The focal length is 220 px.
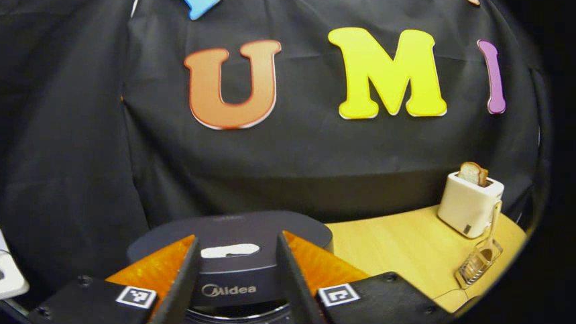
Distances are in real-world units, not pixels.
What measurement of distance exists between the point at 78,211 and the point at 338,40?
3.284ft

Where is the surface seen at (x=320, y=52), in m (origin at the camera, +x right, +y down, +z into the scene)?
(0.102, -0.327, 0.500)

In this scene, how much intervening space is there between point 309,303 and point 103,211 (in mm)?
768

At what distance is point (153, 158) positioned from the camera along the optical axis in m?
0.618

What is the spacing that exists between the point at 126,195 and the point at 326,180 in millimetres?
663

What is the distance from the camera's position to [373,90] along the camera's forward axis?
0.499m

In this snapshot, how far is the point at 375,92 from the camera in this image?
50.0cm

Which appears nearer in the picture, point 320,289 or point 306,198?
point 320,289

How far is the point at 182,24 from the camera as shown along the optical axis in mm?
534

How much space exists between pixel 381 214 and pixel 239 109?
568 mm

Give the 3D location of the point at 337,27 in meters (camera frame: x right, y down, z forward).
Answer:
(0.162, -0.408, 0.468)

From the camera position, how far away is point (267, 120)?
55.3 cm

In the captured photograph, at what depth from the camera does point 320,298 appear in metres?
0.070

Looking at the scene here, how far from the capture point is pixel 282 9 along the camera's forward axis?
48.7 centimetres

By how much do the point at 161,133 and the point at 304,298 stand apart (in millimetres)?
663

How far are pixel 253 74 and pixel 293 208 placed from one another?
0.457 metres

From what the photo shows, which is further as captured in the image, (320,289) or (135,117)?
(135,117)

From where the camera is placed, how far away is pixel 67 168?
0.393 metres

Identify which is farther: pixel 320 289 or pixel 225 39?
pixel 225 39

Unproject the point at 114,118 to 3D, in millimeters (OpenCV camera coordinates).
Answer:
(-580, -163, 530)

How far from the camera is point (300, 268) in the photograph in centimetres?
10.2
